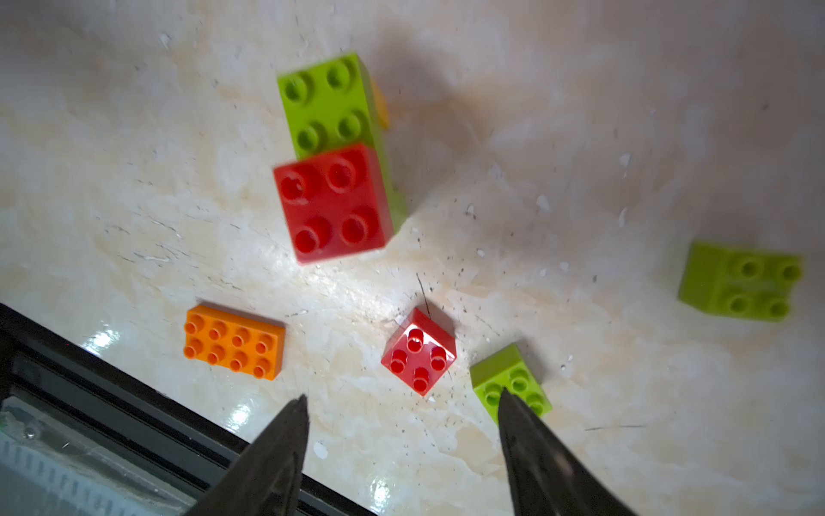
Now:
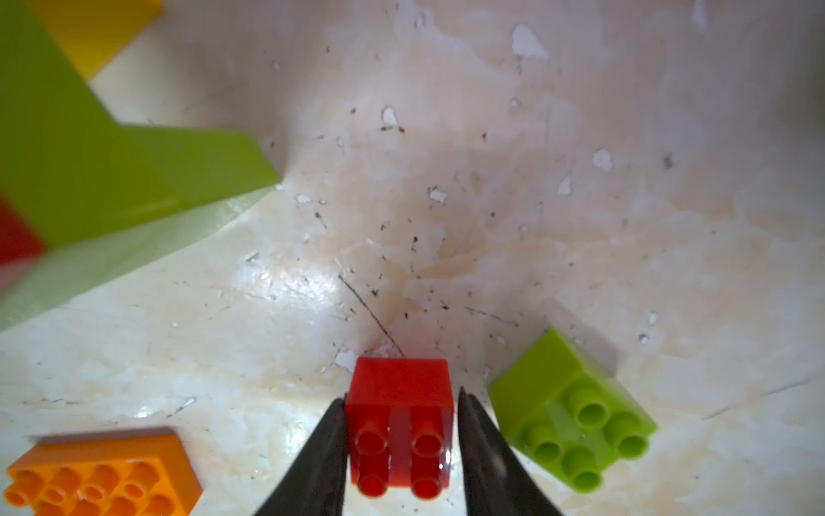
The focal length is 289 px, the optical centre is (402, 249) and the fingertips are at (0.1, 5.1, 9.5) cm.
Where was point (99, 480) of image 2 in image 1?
[241, 335]
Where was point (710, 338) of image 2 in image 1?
[598, 380]
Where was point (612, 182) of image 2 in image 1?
[566, 278]
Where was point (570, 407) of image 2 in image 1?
[510, 380]
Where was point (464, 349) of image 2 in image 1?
[467, 338]
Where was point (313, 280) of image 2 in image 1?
[402, 271]
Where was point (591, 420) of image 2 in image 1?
[518, 389]
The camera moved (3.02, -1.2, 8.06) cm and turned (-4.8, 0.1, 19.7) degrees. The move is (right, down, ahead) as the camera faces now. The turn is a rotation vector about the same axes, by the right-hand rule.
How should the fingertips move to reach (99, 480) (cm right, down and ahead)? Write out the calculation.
Match in image 1: (241, 335)
Lens distortion: small
Corrected for the turn = (241, 335) rotated by (4.8, -0.1, -19.7) degrees = (278, 357)
Shift in x = 278 - 99 = 179 px
Pixels from centre = 278 - 402 = -124 px
Depth = (focal length * move right - pixels from centre * move ahead) / shift = (289 * 3.02 - (-124) * 8.06) / 179 = (872.78 - (-999.44)) / 179 = 1872.22 / 179 = 10.5 cm
Right of the camera ≈ -11.0 cm
Down from the camera ≈ 7.9 cm
Offset = (right, down, depth) - fingertips = (-11.0, 7.9, 10.5) - (0.1, 5.1, 9.5) = (-11.1, 2.8, 1.0) cm
Is that point where the fingertips would close? no
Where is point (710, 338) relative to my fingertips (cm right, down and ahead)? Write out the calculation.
Match in image 1: (598, 380)
Lens distortion: small
Corrected for the turn = (598, 380) rotated by (4.8, -0.1, -19.7) degrees = (620, 281)
Shift in x = 620 - 710 = -90 px
Pixels from centre = 620 - 402 = 218 px
Depth = (focal length * move right - pixels from centre * move ahead) / shift = (289 * 3.02 - 218 * 8.06) / (-90) = (872.78 - 1757.08) / (-90) = -884.3 / (-90) = 9.8 cm
Right of the camera = (x - centre x) * depth / focal length = (710 - 402) * 9.8 / 289 = 10.4 cm
Down from the camera = (y - centre y) * depth / focal length = (338 - 249) * 9.8 / 289 = 3.0 cm
Offset = (right, down, depth) - fingertips = (10.4, 3.0, 9.8) - (0.1, 5.1, 9.5) = (10.3, -2.1, 0.3) cm
Is that point where the fingertips would close? no
